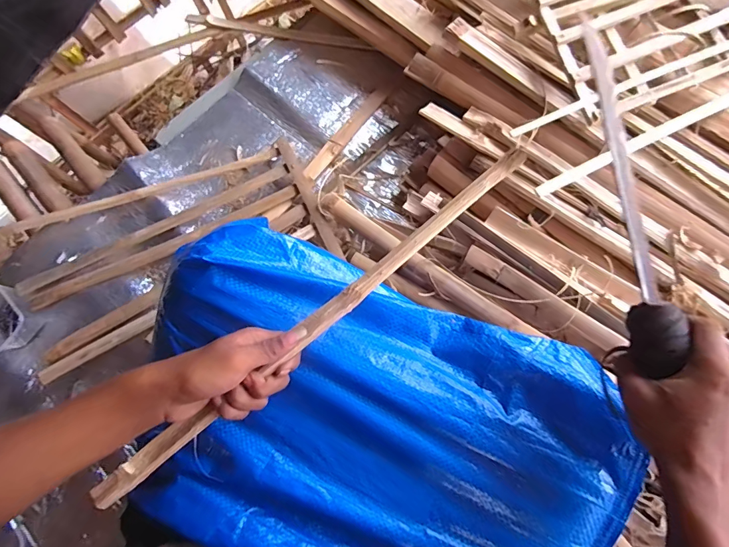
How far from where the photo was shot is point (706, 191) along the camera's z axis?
21.46 inches

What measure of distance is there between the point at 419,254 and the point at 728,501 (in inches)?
16.52

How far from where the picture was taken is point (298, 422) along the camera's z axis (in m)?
0.412

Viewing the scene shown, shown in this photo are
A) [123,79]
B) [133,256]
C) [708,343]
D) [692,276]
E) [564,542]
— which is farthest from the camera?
[123,79]

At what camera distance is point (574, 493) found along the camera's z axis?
0.381m

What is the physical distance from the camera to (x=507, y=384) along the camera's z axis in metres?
0.409

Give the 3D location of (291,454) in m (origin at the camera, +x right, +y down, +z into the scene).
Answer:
(-0.073, 0.181, 0.405)

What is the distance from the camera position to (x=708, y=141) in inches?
21.70

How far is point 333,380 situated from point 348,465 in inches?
3.31

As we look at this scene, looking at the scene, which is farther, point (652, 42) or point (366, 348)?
point (652, 42)

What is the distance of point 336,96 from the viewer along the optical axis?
2.588 feet

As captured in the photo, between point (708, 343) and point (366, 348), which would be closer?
point (708, 343)

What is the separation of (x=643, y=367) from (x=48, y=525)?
0.761 metres

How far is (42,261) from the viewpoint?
68.7 centimetres

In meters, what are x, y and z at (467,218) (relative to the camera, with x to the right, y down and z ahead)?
(0.152, -0.082, 0.599)

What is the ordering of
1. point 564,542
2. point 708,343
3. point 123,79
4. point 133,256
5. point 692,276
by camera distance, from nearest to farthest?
point 708,343, point 564,542, point 692,276, point 133,256, point 123,79

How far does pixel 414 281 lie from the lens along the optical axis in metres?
0.643

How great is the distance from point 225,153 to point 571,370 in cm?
67.7

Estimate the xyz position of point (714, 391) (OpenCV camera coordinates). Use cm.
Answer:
(25.2, 8.5, 29.2)

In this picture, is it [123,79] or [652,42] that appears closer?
[652,42]

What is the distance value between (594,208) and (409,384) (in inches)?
15.16

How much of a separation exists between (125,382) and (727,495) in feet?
1.503

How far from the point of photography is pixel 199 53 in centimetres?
137.1
